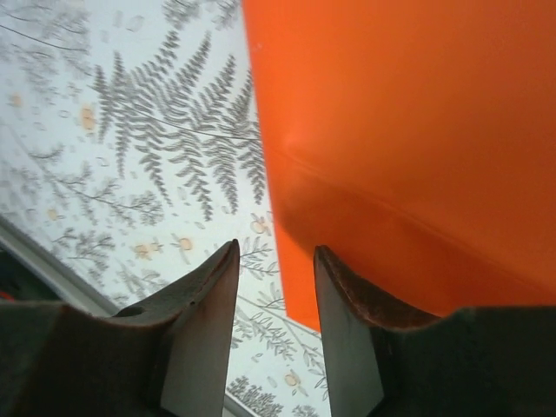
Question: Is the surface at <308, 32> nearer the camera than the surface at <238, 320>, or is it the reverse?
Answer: The surface at <308, 32>.

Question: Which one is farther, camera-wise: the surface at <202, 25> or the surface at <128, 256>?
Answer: The surface at <128, 256> is the more distant one.

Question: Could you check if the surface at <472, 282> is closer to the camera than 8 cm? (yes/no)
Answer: no

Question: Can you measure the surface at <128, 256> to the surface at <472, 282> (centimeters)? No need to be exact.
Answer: About 22 cm.

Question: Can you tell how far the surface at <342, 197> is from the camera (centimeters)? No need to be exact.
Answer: Looks like 16 cm.

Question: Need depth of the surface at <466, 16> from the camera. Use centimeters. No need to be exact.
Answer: About 12 cm from the camera.

